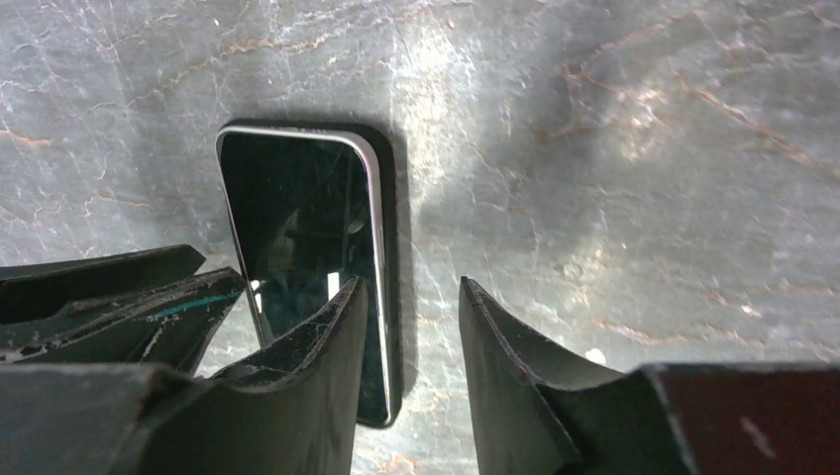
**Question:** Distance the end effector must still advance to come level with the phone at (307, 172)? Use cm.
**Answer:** 4.2

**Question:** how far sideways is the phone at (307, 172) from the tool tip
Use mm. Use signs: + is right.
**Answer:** -40

